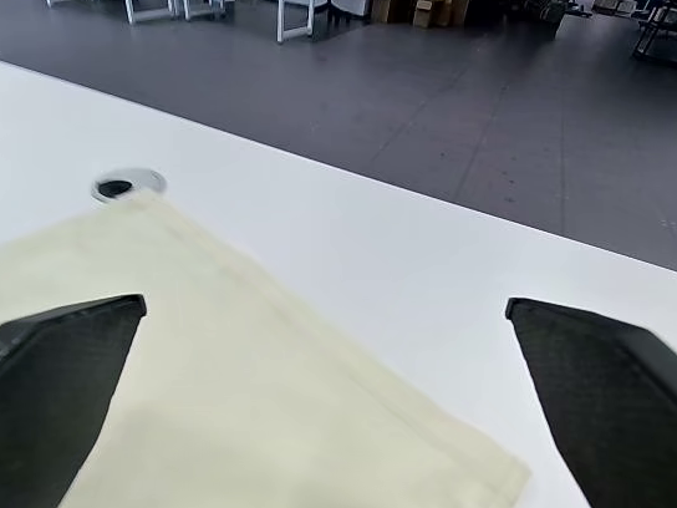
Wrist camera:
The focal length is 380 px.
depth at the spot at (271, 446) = 16.5 centimetres
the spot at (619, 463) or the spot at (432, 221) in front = the spot at (619, 463)
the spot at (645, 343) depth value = 6.2 centimetres
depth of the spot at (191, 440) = 16.4 centimetres
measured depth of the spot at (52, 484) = 6.1 centimetres
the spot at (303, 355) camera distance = 20.6 centimetres
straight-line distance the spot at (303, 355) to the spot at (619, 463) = 16.1 centimetres
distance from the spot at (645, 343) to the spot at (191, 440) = 16.9 centimetres
